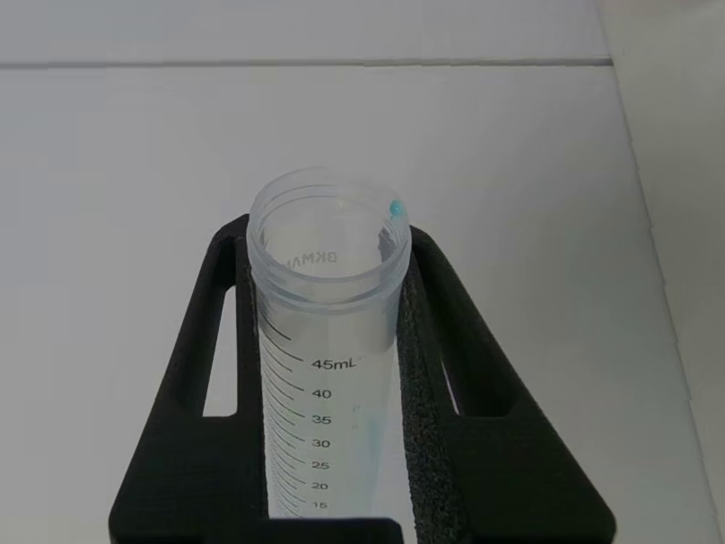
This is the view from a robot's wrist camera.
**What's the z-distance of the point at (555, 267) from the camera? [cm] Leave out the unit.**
37.5

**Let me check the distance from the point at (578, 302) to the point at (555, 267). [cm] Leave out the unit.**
2.5

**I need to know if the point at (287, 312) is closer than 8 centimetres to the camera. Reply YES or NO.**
NO.

